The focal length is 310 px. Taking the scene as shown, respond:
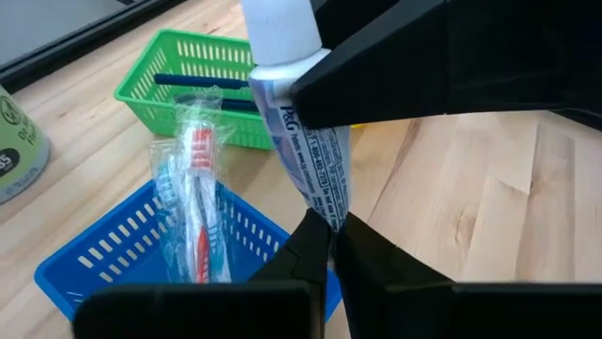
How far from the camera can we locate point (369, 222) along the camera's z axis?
0.916ft

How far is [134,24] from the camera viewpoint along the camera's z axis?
0.412 metres

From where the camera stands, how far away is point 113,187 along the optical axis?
0.892 feet

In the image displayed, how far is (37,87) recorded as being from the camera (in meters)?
0.332

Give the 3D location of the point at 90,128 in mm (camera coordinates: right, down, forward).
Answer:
(-217, -44, 307)

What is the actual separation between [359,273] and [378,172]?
0.828 ft

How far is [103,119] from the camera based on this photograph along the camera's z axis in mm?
316

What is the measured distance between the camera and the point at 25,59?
0.327m

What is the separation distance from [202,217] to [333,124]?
145mm

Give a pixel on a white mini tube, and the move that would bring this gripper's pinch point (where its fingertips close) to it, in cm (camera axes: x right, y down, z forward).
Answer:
(306, 141), offset (-0.9, -2.7, -2.8)

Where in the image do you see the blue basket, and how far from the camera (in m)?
(103, 273), 0.211 m

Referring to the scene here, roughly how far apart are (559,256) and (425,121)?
18.7cm

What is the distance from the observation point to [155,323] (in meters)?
0.036

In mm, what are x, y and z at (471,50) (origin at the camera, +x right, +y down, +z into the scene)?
(37, -27, 67)

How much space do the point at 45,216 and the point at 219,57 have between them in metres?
0.222

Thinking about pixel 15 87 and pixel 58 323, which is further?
pixel 15 87

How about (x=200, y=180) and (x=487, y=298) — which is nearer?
(x=487, y=298)

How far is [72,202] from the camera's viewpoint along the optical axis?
259mm

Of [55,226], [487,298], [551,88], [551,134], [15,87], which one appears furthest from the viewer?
[551,134]
